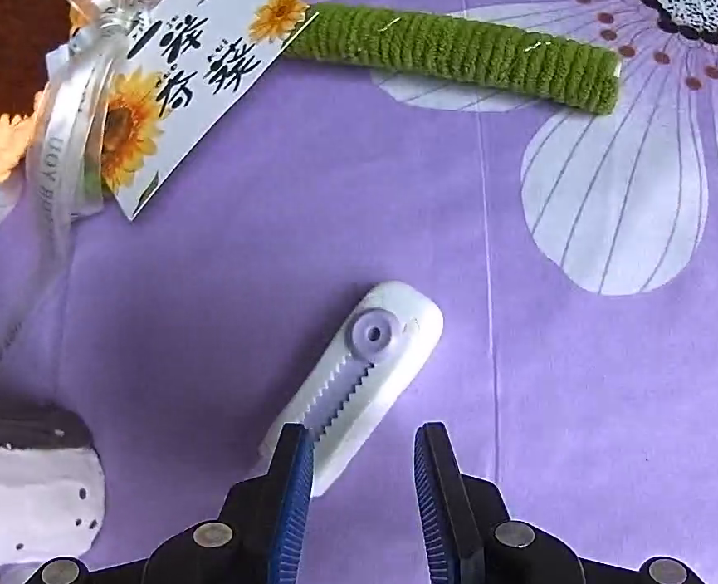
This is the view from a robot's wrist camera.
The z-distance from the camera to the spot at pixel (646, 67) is 6 inches.
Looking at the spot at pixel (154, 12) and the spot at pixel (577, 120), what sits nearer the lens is the spot at pixel (577, 120).
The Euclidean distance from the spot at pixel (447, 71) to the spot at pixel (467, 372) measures 4 inches.
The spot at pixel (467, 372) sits 6 inches from the camera.
